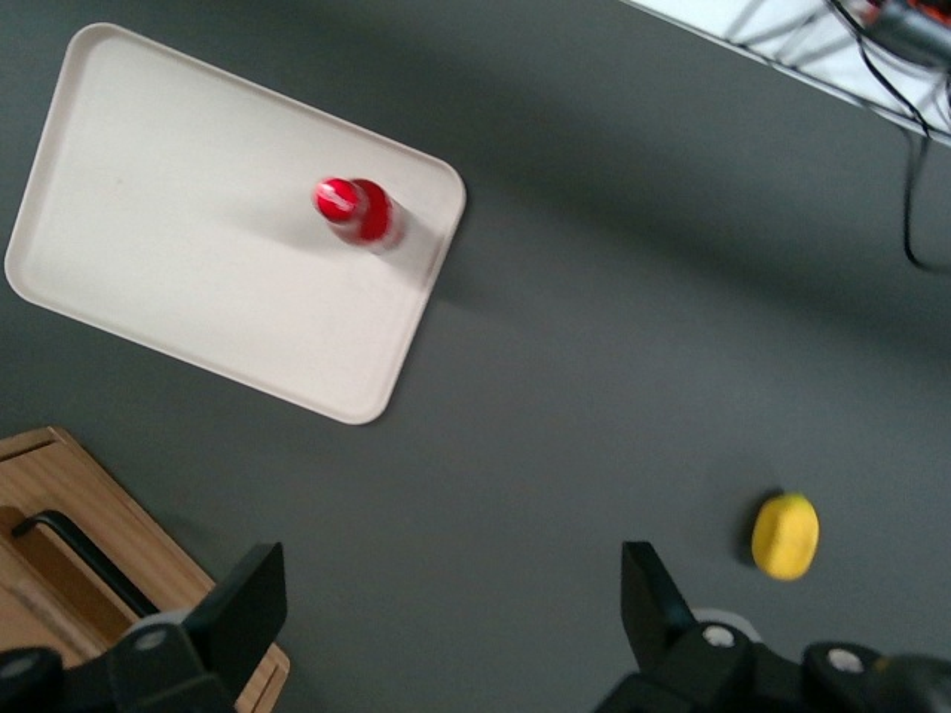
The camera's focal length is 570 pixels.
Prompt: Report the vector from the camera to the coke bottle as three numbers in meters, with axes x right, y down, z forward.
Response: [-0.091, -0.107, 0.410]

